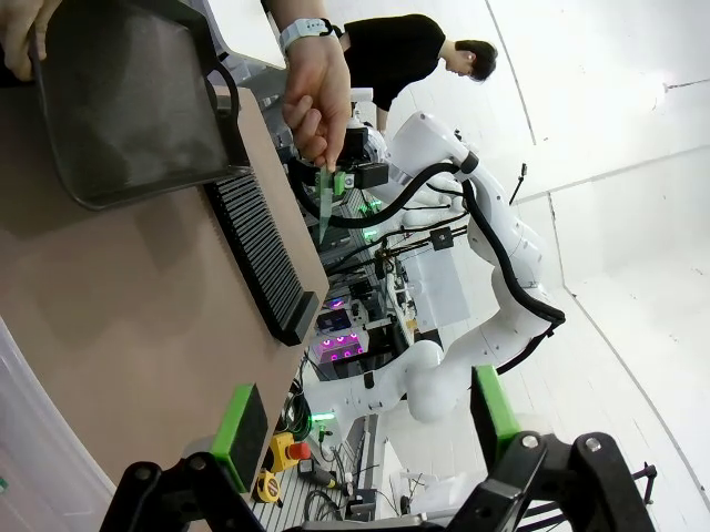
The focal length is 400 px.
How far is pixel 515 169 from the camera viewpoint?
4.00 metres

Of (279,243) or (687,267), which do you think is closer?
(279,243)

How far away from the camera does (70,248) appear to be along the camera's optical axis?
0.34 m

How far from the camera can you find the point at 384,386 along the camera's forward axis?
989 millimetres

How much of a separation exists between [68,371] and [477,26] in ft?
13.99

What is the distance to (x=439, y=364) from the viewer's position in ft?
3.14

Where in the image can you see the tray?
[122, 99]

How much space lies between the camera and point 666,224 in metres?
3.95

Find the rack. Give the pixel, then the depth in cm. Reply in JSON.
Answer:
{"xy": [261, 255], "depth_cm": 72.4}

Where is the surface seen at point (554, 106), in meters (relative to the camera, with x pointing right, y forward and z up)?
(2.096, 3.624, 1.734)

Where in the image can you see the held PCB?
(323,211)

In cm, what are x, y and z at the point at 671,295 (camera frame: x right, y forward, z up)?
(346.5, 342.4, -25.7)

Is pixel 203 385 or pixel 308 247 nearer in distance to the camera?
pixel 203 385

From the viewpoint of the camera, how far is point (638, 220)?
4008 mm

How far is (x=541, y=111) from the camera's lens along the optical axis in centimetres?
367.3

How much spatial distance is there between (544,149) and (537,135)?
0.17 m

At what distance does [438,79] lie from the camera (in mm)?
3683

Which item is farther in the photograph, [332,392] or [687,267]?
[687,267]

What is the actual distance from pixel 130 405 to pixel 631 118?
4.91 meters

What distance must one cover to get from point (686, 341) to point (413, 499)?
3.30 m
